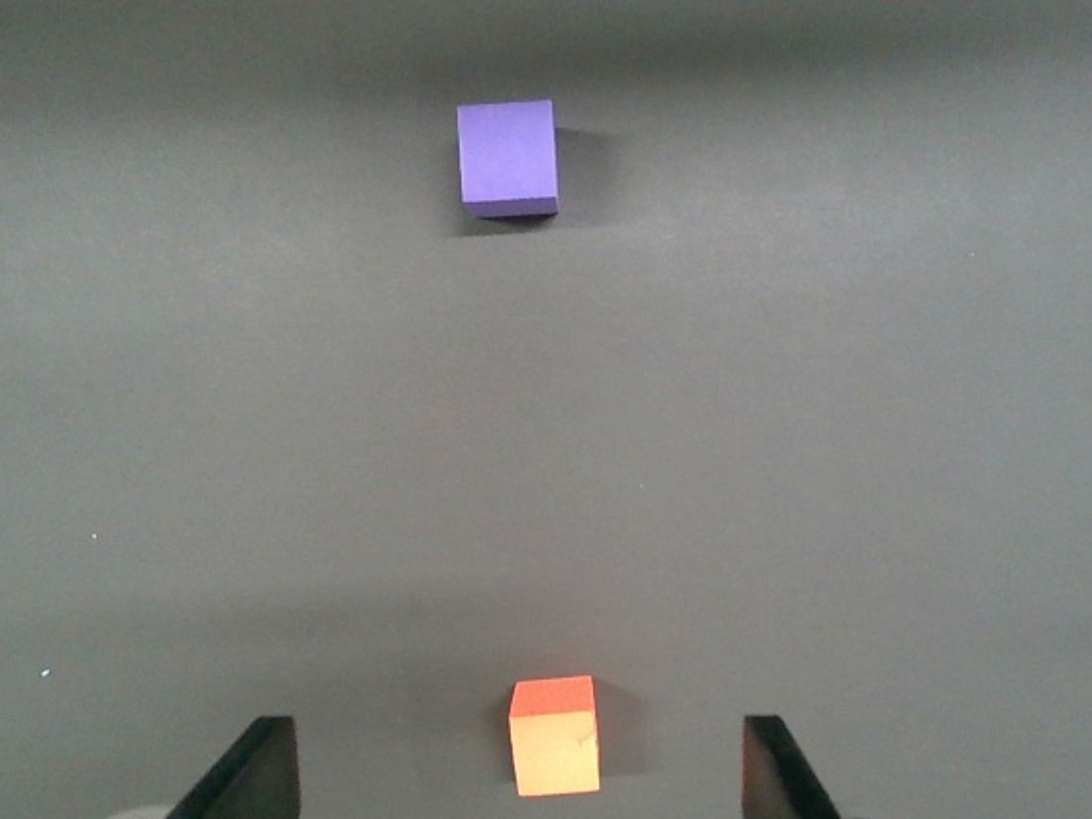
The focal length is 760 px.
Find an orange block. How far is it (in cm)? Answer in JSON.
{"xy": [554, 737], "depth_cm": 55.0}
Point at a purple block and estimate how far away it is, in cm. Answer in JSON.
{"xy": [507, 156], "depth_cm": 48.4}
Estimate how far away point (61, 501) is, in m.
0.588
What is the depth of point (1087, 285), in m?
0.534
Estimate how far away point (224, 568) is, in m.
0.591
